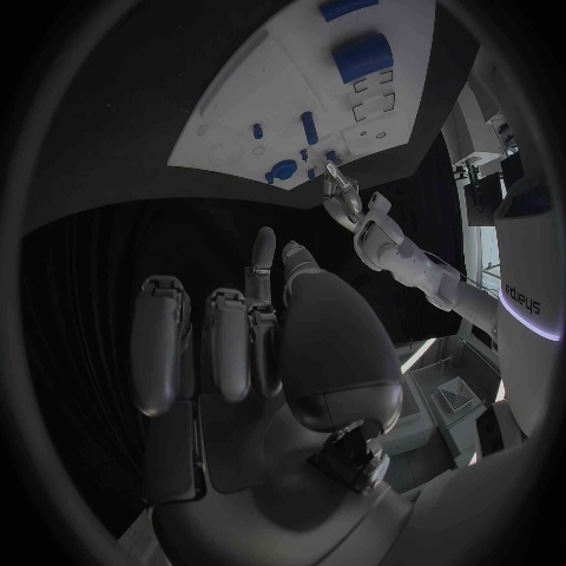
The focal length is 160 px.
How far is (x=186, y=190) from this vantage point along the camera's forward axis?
1.003 ft

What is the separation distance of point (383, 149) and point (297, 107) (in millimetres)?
300

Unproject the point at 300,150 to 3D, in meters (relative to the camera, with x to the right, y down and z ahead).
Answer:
(0.044, -0.224, 0.290)

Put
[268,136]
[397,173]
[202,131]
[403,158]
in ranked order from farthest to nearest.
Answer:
[397,173] → [403,158] → [268,136] → [202,131]

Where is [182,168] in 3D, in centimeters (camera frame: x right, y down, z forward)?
(-17.9, -16.9, 23.0)

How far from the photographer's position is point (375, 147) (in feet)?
0.97

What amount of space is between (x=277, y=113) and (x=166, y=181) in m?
0.23

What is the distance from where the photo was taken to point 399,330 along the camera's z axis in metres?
1.09

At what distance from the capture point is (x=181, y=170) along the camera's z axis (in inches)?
9.19

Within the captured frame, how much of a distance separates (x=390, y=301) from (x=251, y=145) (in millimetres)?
1217

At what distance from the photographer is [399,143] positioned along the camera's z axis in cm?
27.2

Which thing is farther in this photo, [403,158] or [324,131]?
[403,158]

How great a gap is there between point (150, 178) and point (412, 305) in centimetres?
155.9

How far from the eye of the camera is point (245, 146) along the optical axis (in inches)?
9.28

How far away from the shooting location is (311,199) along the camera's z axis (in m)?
0.70

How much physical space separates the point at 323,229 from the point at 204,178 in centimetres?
76.0

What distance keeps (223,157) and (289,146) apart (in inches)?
5.05

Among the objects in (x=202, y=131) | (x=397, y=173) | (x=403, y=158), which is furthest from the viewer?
(x=397, y=173)

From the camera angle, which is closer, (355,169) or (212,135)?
(212,135)

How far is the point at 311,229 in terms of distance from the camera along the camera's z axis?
2.970ft

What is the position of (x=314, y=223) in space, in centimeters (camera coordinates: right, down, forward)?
(21.0, -28.4, 91.2)

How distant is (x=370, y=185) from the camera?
24.90 inches
